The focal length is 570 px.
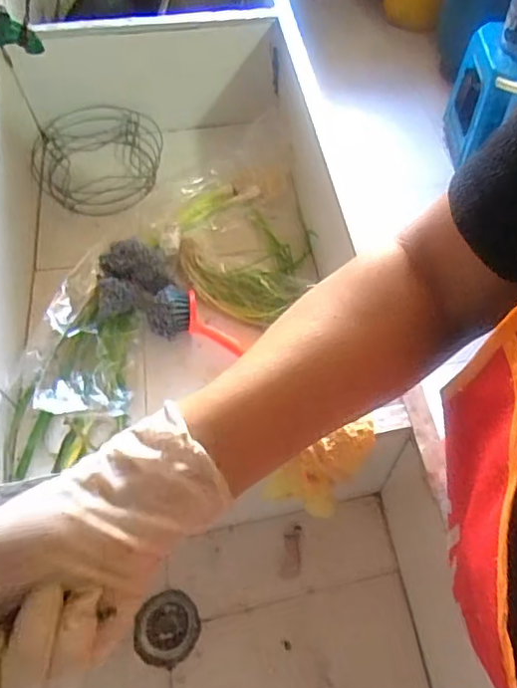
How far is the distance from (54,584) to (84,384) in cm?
48.6

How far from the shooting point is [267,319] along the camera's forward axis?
79.7cm

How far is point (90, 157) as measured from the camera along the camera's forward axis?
988 millimetres

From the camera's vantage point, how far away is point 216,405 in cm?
28.7

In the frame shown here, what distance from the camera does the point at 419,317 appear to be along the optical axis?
30.7 cm

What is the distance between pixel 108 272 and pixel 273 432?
0.55 m

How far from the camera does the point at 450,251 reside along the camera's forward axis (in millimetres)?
303

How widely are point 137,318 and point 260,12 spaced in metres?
0.52

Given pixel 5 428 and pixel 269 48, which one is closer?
pixel 5 428

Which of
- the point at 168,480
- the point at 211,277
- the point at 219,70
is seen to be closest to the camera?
the point at 168,480

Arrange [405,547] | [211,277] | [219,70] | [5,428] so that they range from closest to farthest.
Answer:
[405,547] → [5,428] → [211,277] → [219,70]

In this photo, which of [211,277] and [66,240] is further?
[66,240]

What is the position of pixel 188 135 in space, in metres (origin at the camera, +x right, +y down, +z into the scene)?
(-0.125, -0.378, 0.999)

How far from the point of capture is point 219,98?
960 mm

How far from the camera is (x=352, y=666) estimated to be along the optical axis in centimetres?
59.8

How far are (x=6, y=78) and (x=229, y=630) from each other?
2.671 feet

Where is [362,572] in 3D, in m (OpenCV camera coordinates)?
(0.113, 0.239, 0.633)

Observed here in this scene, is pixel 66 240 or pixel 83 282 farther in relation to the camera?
pixel 66 240

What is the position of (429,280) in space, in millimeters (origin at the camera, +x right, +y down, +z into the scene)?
(96, -36, 307)

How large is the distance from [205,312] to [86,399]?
0.645 feet

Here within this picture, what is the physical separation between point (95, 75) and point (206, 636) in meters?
0.80

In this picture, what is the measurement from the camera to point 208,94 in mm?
951

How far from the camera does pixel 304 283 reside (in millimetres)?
794
